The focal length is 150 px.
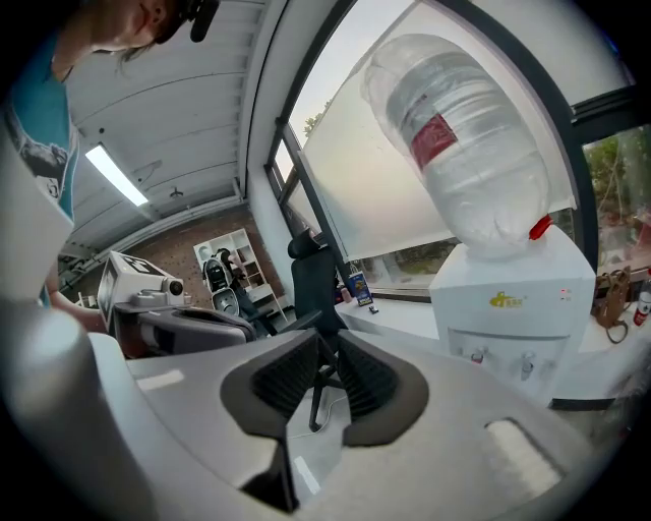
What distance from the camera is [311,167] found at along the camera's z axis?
1403 millimetres

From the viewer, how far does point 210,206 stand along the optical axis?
238.2 centimetres

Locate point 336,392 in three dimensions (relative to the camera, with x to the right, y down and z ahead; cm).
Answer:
(7.2, 95.8, 86.8)

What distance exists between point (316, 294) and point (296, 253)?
368 millimetres

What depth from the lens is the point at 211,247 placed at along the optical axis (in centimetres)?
240.1

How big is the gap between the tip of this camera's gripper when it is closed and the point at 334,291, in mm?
850

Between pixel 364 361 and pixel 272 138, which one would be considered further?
pixel 272 138

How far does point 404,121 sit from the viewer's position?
0.217m

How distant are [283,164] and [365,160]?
1.434m

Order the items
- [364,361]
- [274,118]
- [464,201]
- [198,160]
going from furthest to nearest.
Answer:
1. [198,160]
2. [274,118]
3. [464,201]
4. [364,361]

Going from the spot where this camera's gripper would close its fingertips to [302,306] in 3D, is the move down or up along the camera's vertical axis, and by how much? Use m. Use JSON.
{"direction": "down", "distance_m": 0.330}

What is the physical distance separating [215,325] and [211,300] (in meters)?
3.194

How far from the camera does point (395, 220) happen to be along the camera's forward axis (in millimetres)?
952

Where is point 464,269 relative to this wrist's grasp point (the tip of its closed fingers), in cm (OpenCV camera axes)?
(27.8, -2.7, 13.5)

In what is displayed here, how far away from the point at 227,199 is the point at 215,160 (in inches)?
33.84

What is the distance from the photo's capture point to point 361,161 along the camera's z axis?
3.131 feet

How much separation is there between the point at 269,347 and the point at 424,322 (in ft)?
3.044

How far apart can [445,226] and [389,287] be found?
717mm

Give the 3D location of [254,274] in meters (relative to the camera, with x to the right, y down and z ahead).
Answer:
(-1.346, 0.351, 2.751)

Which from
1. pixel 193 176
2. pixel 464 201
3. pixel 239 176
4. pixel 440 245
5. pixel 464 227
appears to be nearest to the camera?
pixel 464 201

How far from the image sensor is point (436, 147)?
0.189m

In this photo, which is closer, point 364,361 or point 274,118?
point 364,361

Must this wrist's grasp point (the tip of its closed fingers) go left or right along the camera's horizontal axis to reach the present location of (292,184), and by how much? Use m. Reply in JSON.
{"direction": "left", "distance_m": 0.404}

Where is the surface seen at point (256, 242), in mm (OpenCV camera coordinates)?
(-1379, -261, 2916)

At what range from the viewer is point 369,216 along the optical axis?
1.110 metres

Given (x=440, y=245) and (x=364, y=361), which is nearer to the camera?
(x=364, y=361)

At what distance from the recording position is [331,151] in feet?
3.678
